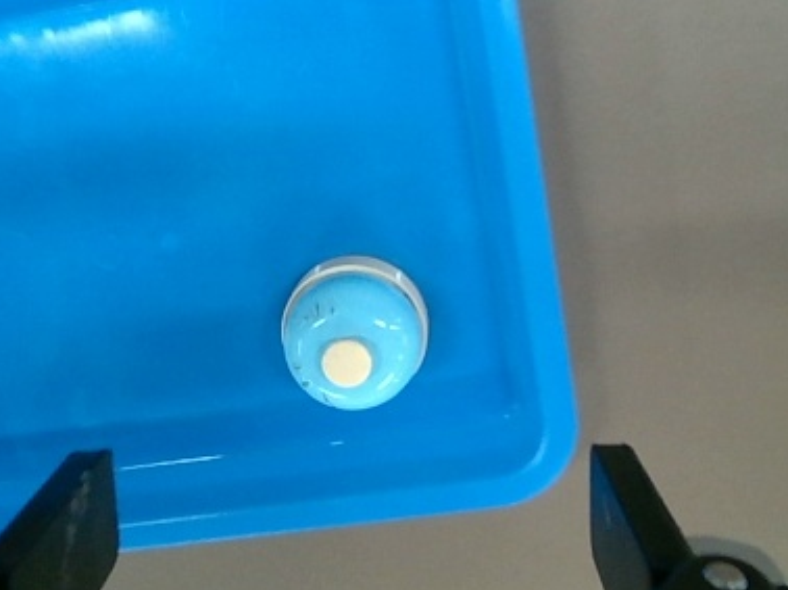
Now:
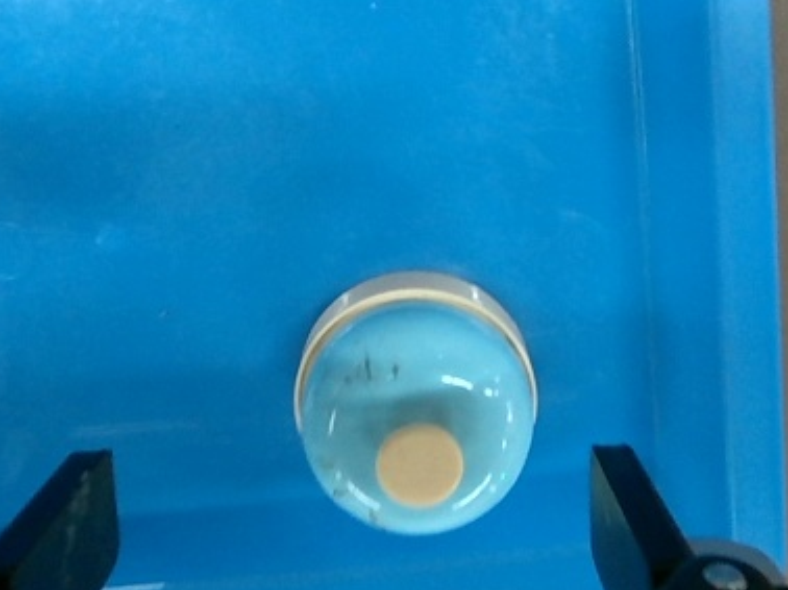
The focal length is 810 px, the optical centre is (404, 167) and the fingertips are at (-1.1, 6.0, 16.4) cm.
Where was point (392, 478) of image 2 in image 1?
[332, 373]
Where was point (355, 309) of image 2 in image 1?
[315, 277]
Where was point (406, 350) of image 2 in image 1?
[339, 299]
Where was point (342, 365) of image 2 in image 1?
[303, 309]
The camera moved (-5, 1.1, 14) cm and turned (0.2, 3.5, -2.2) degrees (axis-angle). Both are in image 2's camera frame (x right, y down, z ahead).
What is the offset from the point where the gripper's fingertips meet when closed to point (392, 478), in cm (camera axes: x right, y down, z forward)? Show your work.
Match in image 1: (332, 373)
Lens distortion: small
Corrected for the turn = (332, 373) rotated by (-0.2, -3.5, 2.2) degrees = (274, 374)
Disparity in x = 274 - 392 = -118 px
Pixels from centre = 274 - 404 = -130 px
Depth = (focal length * move right - pixels from centre * move ahead) / disparity = (810 * (-5) - (-130) * 14) / (-118) = (-4050 - (-1820)) / (-118) = -2230 / (-118) = 18.9 cm
Right of the camera = (x - centre x) * depth / focal length = (392 - 404) * 18.9 / 810 = -0.3 cm
Down from the camera = (y - centre y) * depth / focal length = (478 - 167) * 18.9 / 810 = 7.3 cm
Offset = (right, down, depth) - fingertips = (-0.3, 7.3, 18.9) - (-1.1, 6.0, 16.4) = (0.8, 1.3, 2.5) cm
Would closing now pinch that exact spot? no
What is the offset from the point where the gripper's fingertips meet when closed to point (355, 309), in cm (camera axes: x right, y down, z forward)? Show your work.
Match in image 1: (315, 277)
Lens distortion: small
Corrected for the turn = (315, 277) rotated by (-0.2, -3.5, 2.2) degrees = (260, 276)
Disparity in x = 260 - 355 = -95 px
Pixels from centre = 260 - 404 = -144 px
Depth = (focal length * move right - pixels from centre * move ahead) / disparity = (810 * (-5) - (-144) * 14) / (-95) = (-4050 - (-2016)) / (-95) = -2034 / (-95) = 21.4 cm
Right of the camera = (x - centre x) * depth / focal length = (355 - 404) * 21.4 / 810 = -1.3 cm
Down from the camera = (y - centre y) * depth / focal length = (309 - 167) * 21.4 / 810 = 3.8 cm
Offset = (right, down, depth) - fingertips = (-1.3, 3.8, 21.4) - (-1.1, 6.0, 16.4) = (-0.2, -2.2, 5.0) cm
Would closing now pinch that exact spot? no
